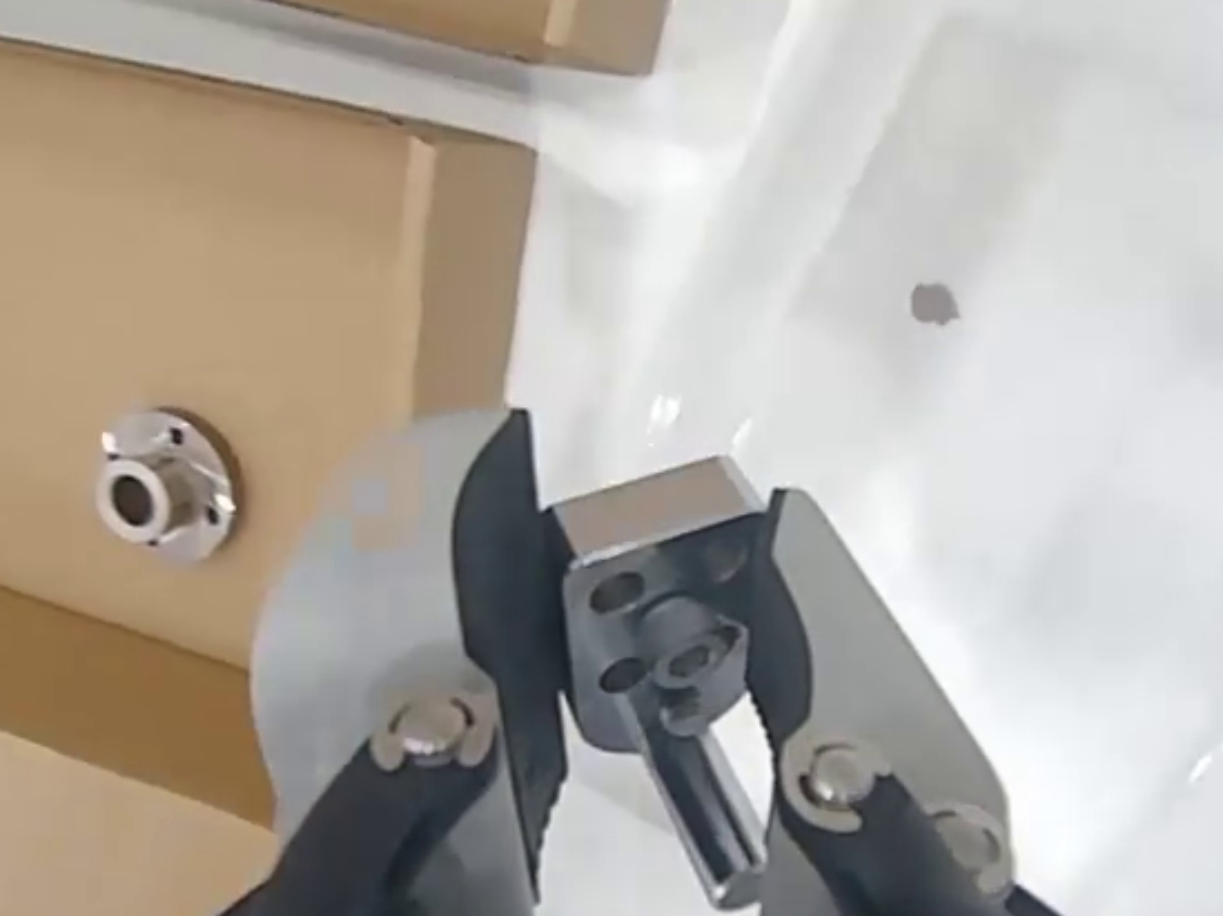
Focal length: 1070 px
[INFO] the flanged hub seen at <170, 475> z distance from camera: 354mm.
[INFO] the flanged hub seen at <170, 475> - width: 49mm.
